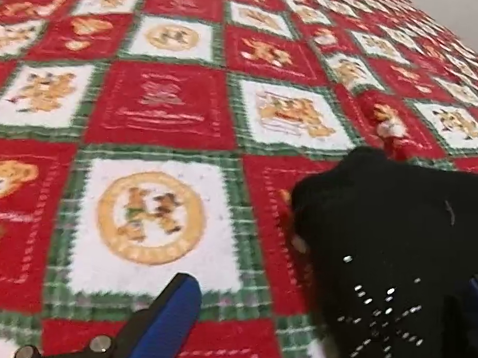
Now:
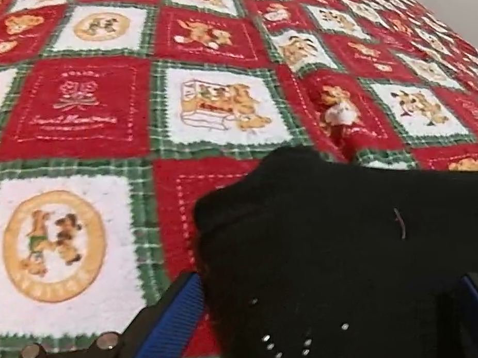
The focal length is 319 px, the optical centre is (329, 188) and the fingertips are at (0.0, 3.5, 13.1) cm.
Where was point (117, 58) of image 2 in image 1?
[194, 67]
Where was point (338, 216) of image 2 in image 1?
[406, 201]
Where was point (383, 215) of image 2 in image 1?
[437, 205]
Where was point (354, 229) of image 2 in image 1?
[418, 211]
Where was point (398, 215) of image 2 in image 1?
[448, 206]
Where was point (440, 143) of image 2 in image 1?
[477, 154]
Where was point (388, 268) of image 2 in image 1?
[446, 241]
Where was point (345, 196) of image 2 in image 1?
[409, 186]
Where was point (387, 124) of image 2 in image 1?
[431, 137]
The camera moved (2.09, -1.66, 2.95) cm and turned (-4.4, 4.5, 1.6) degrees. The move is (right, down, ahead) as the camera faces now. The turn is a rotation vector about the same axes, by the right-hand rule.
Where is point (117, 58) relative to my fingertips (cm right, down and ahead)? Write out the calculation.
Same point in image 1: (194, 67)
Lens distortion: too large to triangulate
Depth by eye ≈ 16.3 cm
Right of the camera ≈ -13.9 cm
Down from the camera ≈ -8.5 cm
From the fingertips = (right, down, depth) - fingertips = (-13.9, -8.5, 16.3) - (0.0, 3.5, 13.1) = (-13.9, -12.0, 3.2) cm
Is that point where the fingertips would close? no
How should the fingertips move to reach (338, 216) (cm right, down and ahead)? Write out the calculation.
Same point in image 1: (406, 201)
Lens distortion: small
Corrected for the turn = (406, 201) rotated by (4.4, -4.5, -1.6) degrees = (380, 175)
Shift in x = 380 - 338 = 42 px
Pixels from centre = 380 - 329 = 51 px
Depth = (focal length · move right - pixels from centre · move ahead) / shift = (319 · 2.09 - 51 · 2.95) / 42 = (666.71 - 150.45) / 42 = 516.26 / 42 = 12.3 cm
Right of the camera = (x - centre x) · depth / focal length = (338 - 329) · 12.3 / 319 = 0.3 cm
Down from the camera = (y - centre y) · depth / focal length = (216 - 188) · 12.3 / 319 = 1.1 cm
From the fingertips = (right, down, depth) - fingertips = (0.3, 1.1, 12.3) - (0.0, 3.5, 13.1) = (0.3, -2.4, -0.8) cm
Is that point where the fingertips would close? no
